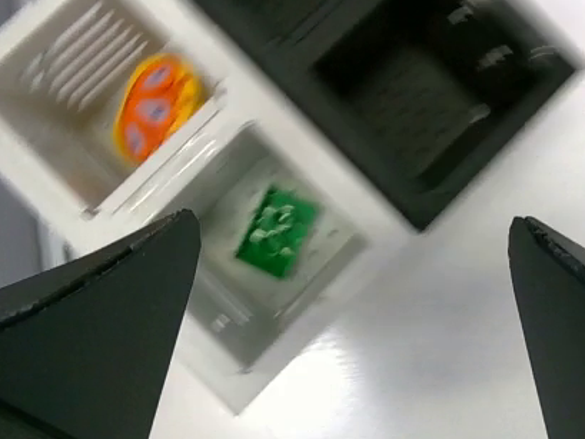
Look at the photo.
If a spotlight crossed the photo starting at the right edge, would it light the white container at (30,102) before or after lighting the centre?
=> After
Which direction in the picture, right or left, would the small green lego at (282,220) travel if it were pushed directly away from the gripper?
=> Left
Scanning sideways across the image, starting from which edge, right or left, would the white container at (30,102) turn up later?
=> Right
